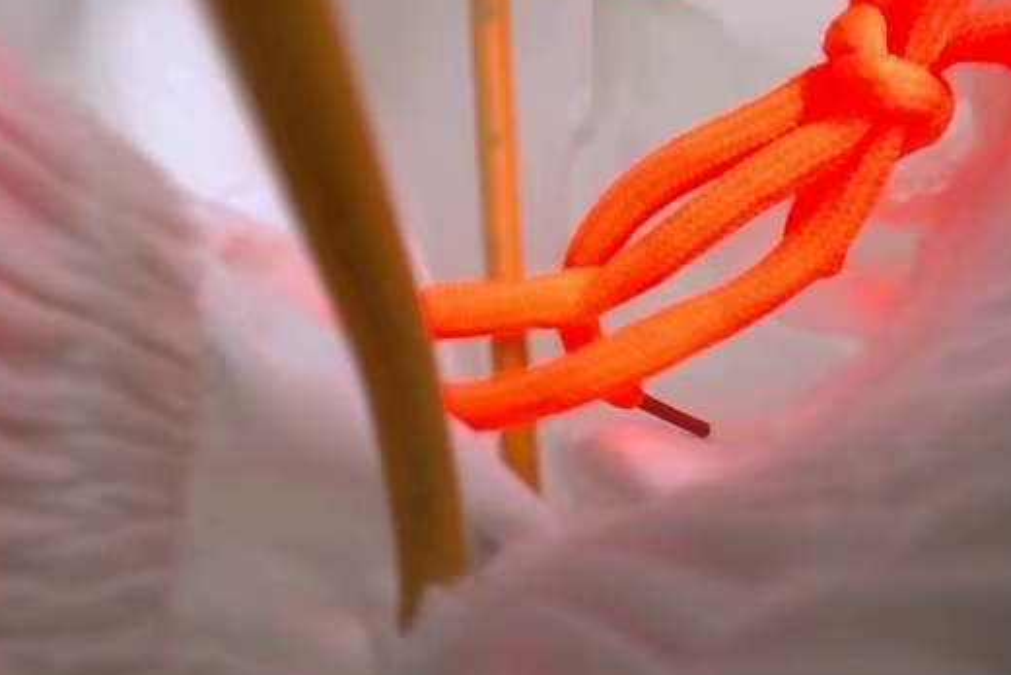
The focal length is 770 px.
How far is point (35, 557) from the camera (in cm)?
10.0
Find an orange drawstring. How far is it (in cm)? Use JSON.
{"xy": [821, 142], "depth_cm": 12.1}
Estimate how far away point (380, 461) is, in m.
0.117
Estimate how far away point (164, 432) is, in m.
0.113
